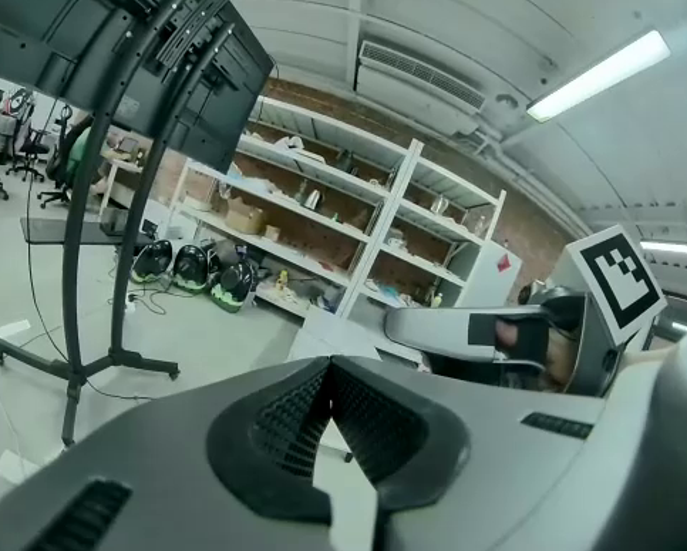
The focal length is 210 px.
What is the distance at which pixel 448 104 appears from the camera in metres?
1.727

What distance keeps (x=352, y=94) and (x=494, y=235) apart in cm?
258.7

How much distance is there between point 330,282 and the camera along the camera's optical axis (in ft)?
8.659

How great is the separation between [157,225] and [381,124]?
3.010 m

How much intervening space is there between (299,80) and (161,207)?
8.447 feet

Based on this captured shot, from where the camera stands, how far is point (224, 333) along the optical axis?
55.01 inches

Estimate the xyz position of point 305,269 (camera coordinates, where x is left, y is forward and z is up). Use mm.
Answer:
(461, 2576, 66)

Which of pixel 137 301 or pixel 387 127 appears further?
pixel 387 127

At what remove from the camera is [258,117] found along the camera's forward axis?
2.103 meters

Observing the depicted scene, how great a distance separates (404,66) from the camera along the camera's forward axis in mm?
1498

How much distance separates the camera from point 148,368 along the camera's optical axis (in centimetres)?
73.1

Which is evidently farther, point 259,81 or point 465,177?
point 465,177

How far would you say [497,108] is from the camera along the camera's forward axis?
1.729 metres

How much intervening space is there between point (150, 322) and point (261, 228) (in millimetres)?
1353

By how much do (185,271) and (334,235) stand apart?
5.355 feet

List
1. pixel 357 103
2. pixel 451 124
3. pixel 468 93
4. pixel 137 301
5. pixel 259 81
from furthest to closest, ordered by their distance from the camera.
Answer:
pixel 357 103, pixel 451 124, pixel 468 93, pixel 137 301, pixel 259 81

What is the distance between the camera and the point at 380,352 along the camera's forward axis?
88.55 inches

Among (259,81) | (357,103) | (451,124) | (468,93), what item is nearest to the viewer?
(259,81)

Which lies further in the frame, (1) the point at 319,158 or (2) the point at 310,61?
(2) the point at 310,61

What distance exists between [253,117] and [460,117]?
241.6 centimetres

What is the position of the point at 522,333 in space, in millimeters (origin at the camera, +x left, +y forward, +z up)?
(-109, 111, -37)

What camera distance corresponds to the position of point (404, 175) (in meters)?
1.785

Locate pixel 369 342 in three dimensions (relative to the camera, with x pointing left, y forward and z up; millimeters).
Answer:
(-187, 1543, -484)
